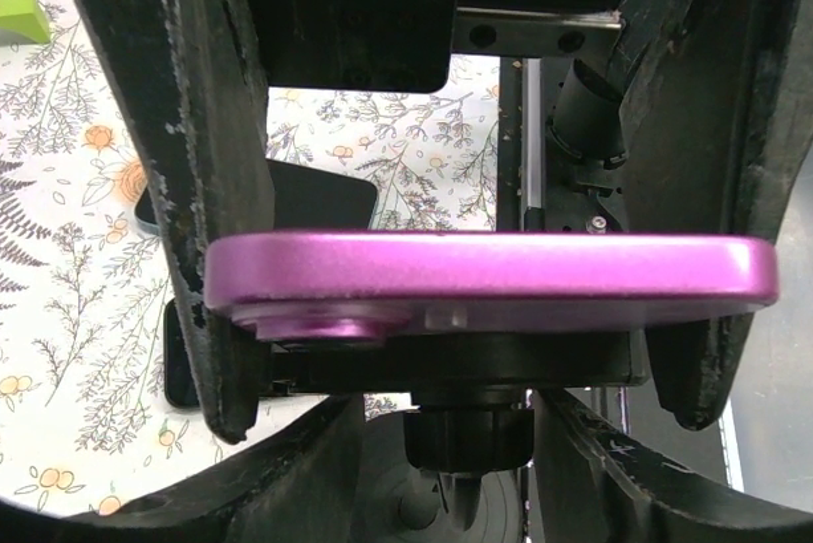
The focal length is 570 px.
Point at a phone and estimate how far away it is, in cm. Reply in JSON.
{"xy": [484, 272], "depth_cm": 6.1}
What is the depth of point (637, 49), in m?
0.12
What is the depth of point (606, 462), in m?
0.09
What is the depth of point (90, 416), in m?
0.31
